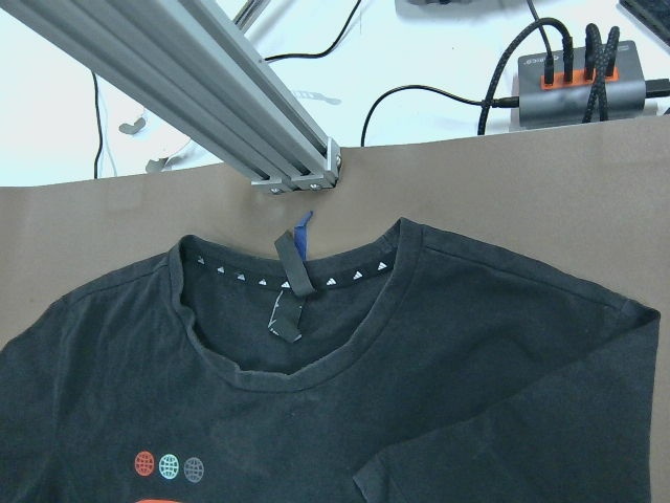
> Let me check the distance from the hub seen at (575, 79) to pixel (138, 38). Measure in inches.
Measured in 3D, the distance from the hub seen at (575, 79) to pixel (138, 38) is 13.7 inches.
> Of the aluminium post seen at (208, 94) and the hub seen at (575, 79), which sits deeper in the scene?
Of the aluminium post seen at (208, 94) and the hub seen at (575, 79), the one with the larger depth is the hub.
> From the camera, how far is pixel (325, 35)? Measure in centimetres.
The camera is separated from pixel (325, 35) by 53.5 centimetres.
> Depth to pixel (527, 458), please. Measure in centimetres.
Pixel (527, 458) appears at a camera distance of 28.7 centimetres.
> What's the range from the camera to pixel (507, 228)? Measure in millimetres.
Relative to the camera, pixel (507, 228) sits at a depth of 324 millimetres.
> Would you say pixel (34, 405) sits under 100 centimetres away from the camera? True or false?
True.
